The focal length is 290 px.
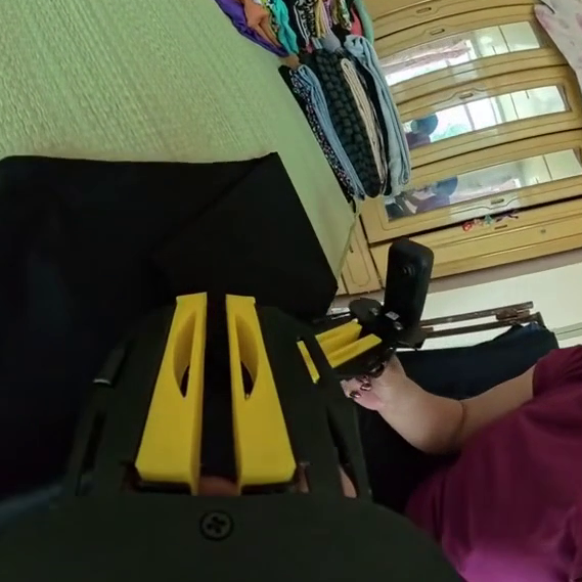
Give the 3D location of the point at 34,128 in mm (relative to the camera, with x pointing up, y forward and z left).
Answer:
(134, 140, 185)

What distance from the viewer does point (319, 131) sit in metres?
0.846

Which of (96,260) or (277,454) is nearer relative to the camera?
(277,454)

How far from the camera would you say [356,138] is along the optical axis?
2.698 feet

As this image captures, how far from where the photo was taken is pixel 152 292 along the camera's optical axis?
0.206 metres

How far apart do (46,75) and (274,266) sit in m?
0.337

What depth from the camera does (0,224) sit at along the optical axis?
0.102 metres

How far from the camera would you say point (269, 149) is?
1.689ft

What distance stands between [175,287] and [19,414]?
0.155 m

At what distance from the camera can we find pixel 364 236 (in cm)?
225.5

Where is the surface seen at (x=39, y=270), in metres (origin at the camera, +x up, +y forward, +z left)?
(0.015, 0.125, 0.145)

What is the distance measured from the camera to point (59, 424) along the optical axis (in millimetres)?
116

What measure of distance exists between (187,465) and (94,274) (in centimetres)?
16.0

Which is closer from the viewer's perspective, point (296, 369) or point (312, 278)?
point (296, 369)

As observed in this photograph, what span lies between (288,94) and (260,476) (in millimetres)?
961

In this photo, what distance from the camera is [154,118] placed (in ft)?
0.866

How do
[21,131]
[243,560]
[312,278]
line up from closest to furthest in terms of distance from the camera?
[243,560], [21,131], [312,278]

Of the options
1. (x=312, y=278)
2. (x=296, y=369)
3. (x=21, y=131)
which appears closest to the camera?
(x=296, y=369)

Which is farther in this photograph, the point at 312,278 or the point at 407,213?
the point at 407,213

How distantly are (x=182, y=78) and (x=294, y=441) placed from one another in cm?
45.1

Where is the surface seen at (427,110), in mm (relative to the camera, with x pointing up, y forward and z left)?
(1159, 1624, -955)

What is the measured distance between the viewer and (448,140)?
1691 millimetres

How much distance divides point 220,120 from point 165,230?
25.7 centimetres
